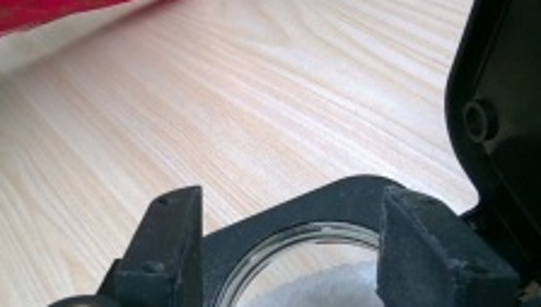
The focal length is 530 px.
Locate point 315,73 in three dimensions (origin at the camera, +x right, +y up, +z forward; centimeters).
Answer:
(2.4, 4.3, 28.9)

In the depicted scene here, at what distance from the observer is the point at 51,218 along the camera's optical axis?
0.912 ft

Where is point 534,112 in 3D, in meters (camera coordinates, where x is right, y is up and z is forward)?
(0.054, 0.008, 0.111)

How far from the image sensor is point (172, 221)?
0.086 meters

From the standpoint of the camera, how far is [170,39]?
33.8 centimetres

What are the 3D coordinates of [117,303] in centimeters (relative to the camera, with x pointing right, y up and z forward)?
(-2.1, -2.0, 6.8)

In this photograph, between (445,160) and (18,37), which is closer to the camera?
(445,160)

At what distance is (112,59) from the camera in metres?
0.343

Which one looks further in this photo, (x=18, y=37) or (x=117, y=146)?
(x=18, y=37)

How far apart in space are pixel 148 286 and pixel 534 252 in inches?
3.53

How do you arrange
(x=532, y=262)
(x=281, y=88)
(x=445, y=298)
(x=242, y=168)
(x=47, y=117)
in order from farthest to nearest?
(x=47, y=117) → (x=281, y=88) → (x=242, y=168) → (x=532, y=262) → (x=445, y=298)

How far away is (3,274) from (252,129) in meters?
0.151

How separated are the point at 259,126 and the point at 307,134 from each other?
0.089 ft

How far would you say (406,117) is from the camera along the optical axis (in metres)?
0.258

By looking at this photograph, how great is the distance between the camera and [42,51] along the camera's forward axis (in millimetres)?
368

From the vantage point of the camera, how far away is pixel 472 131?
129mm

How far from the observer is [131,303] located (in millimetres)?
70

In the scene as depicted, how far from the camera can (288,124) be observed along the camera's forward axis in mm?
273

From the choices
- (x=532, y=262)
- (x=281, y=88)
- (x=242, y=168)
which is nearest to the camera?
(x=532, y=262)

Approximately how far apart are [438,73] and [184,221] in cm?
21.3

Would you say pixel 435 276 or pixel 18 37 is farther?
pixel 18 37

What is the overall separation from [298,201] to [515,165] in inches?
2.23
